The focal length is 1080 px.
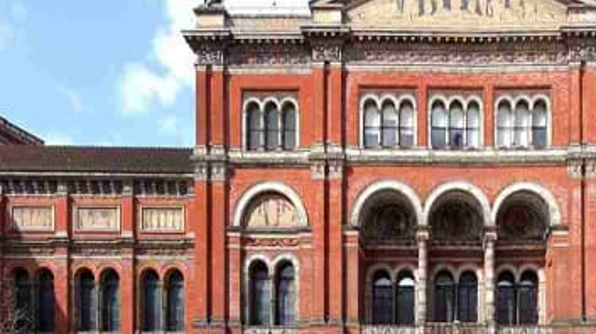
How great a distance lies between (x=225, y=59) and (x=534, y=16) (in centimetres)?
1498

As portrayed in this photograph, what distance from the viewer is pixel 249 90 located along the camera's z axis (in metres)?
53.1

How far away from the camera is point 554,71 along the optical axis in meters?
51.1

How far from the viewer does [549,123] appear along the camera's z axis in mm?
51184

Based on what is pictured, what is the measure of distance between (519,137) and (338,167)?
8876 millimetres

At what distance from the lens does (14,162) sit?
57.5 m

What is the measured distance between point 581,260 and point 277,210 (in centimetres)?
1472

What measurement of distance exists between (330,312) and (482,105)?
12.4m

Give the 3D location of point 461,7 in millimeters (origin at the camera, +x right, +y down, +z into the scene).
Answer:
(7864, -7686, 51735)

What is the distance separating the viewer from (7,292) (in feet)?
181

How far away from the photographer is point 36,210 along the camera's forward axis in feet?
186

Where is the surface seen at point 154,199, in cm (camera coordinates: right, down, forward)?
(-717, 170, 5606)

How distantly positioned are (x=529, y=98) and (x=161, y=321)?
2156 centimetres

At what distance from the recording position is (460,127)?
52.0 meters

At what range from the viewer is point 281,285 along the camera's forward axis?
5245 cm

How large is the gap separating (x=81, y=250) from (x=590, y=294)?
83.5 ft

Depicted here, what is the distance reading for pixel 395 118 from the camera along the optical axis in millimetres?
52305

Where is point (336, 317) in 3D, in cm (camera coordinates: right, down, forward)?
(180, 705, 5025)
